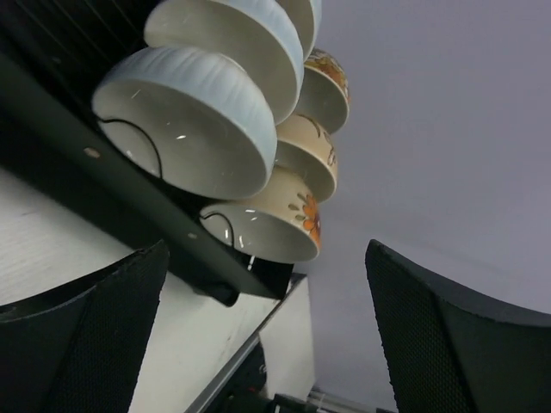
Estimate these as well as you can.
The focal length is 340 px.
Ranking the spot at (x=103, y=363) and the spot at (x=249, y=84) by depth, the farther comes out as the spot at (x=249, y=84).
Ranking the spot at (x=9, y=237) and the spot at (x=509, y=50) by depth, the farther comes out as the spot at (x=509, y=50).
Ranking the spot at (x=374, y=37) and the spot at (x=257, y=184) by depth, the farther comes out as the spot at (x=374, y=37).
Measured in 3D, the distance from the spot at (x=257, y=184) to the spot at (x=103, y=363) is 15.1cm.
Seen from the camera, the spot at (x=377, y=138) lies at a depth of 54.6cm.
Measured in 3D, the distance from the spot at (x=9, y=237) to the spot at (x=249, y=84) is 18.8cm.
